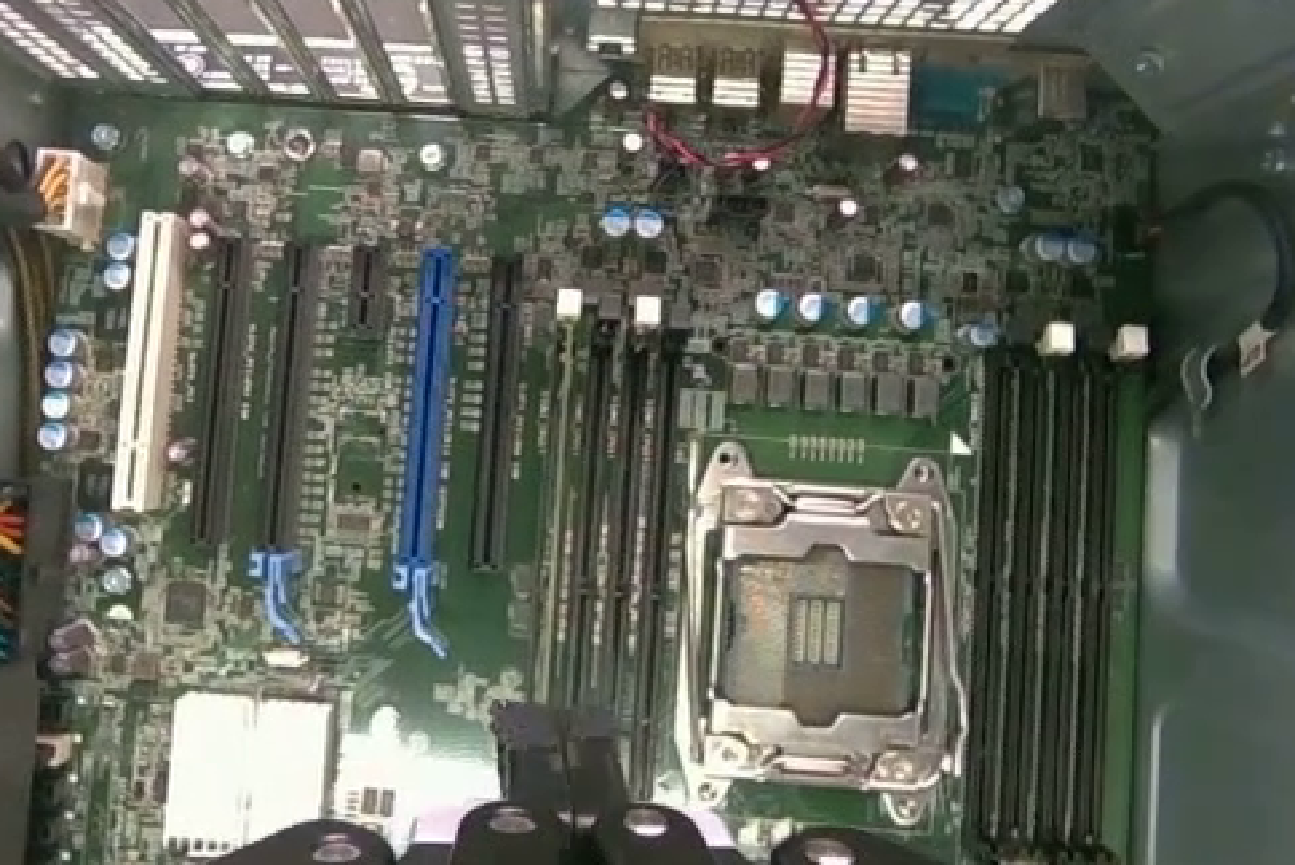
Question: Width of the CPU socket at 817,681 please. Tell me briefly.
Answer: 8 cm, roughly.

Question: Distance of the motherboard at 442,416 relative to the CPU socket at 817,681? Tell me briefly.
Answer: Somewhere around 13 cm.

